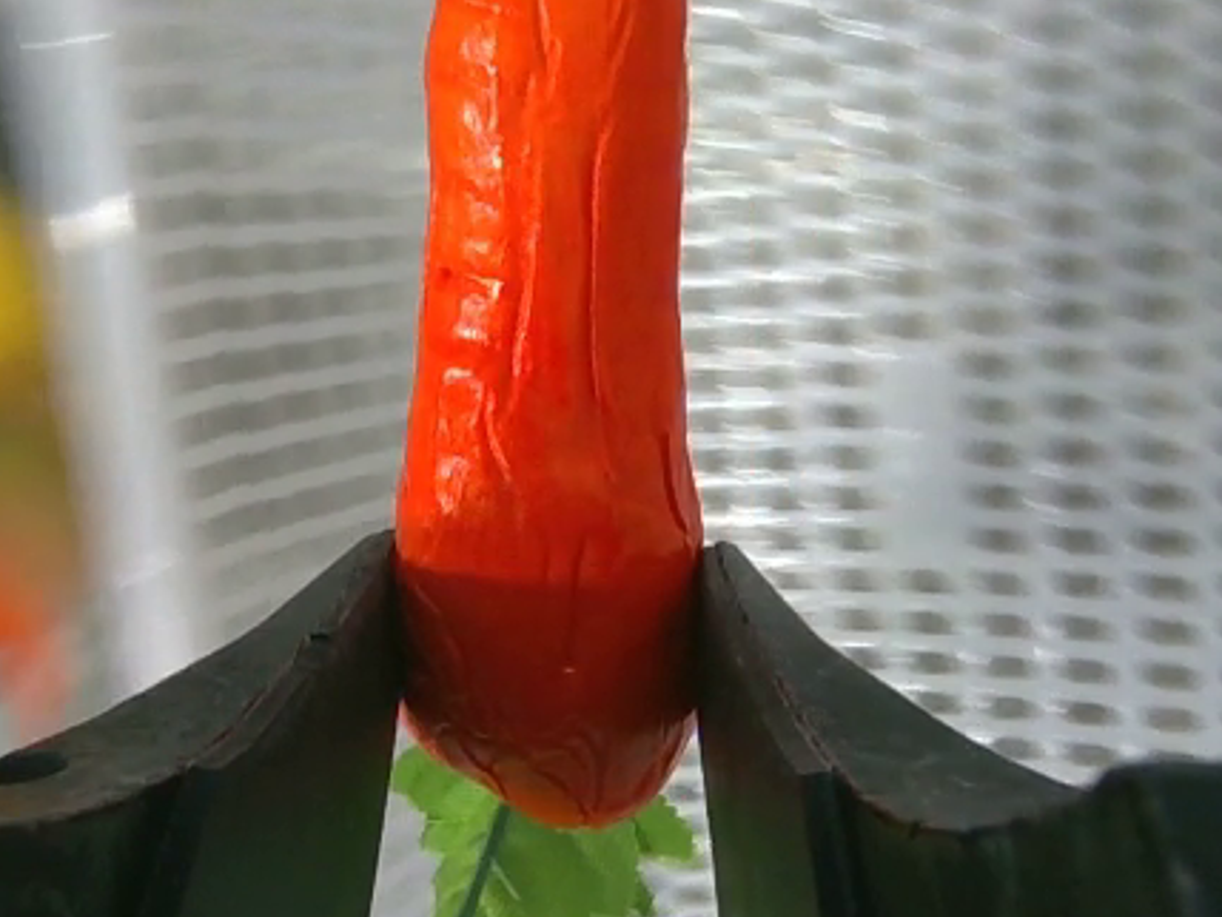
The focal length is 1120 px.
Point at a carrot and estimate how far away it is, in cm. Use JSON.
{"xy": [545, 260], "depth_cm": 11.9}
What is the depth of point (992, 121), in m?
0.228
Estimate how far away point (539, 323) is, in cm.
12.0
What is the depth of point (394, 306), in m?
0.253
